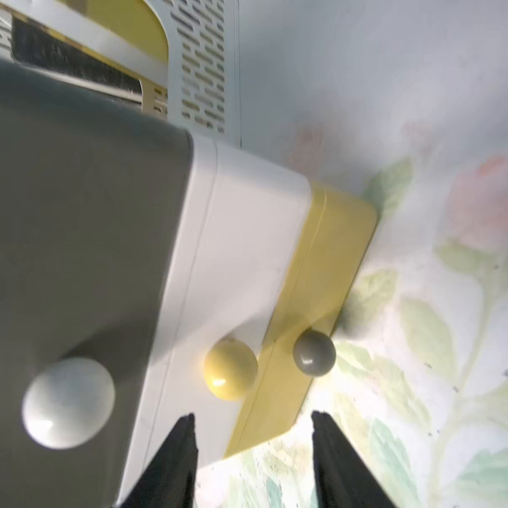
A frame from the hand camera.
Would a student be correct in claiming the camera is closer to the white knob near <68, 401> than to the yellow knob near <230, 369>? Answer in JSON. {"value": "yes"}
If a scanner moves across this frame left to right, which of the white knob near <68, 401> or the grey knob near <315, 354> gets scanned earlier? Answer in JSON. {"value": "the white knob"}
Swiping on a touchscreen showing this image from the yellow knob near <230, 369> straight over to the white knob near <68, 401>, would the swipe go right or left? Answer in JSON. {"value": "left"}
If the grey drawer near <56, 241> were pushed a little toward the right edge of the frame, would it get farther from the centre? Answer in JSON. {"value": "no"}
